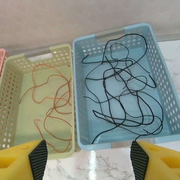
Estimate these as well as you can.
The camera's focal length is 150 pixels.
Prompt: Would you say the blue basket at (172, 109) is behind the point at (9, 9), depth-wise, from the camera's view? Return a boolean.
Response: False

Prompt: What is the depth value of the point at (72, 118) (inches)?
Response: It's roughly 12.5in from the lens.

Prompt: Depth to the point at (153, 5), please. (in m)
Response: 0.388m or so.

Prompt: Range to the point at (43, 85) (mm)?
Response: Its depth is about 467mm.

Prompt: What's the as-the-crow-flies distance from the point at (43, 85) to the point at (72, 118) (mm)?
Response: approx 201mm

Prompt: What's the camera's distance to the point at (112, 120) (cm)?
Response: The depth is 37.9cm.

